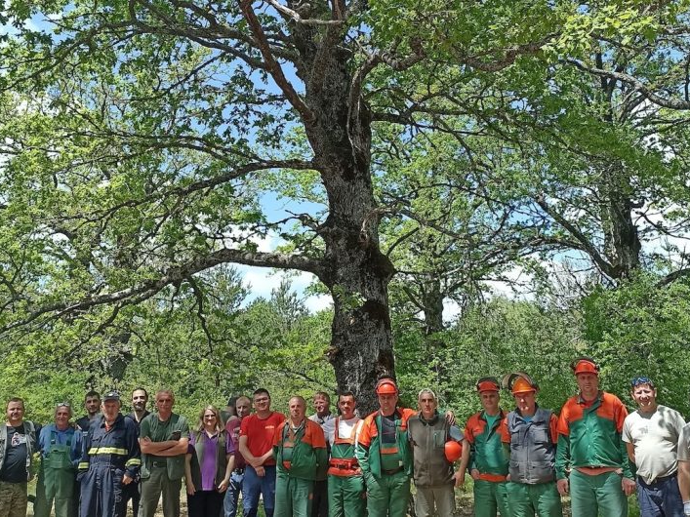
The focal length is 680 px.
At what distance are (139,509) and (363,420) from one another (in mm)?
3004

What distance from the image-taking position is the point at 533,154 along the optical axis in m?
9.81

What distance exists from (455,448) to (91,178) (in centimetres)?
666

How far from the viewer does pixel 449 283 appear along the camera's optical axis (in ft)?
60.7

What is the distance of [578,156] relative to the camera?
9.70 metres

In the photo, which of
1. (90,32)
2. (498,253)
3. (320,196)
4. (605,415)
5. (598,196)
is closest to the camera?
(605,415)

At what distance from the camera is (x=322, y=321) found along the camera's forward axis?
73.4 ft

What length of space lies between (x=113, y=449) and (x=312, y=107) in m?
5.16

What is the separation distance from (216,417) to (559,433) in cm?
410

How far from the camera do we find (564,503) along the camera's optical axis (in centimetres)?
1369

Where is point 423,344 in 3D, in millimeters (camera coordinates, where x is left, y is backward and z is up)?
(-2105, -18197, -2328)

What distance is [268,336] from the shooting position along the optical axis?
11178 millimetres

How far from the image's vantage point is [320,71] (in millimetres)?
8809

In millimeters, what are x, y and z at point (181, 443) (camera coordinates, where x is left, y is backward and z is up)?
(1825, -7548, -2059)

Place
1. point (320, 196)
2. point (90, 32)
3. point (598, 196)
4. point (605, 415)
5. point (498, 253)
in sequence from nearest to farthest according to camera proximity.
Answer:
point (605, 415)
point (90, 32)
point (498, 253)
point (598, 196)
point (320, 196)

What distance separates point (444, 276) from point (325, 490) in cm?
369

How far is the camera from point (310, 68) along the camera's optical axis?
31.3 ft

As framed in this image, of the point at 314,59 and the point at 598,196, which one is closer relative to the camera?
the point at 314,59

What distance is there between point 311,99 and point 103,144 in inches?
114

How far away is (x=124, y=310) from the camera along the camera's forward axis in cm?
1000

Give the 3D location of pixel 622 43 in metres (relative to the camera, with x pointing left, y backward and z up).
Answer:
(-2.34, -5.69, 1.82)

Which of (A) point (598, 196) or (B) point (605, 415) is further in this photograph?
(A) point (598, 196)

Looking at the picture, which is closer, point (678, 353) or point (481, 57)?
point (481, 57)
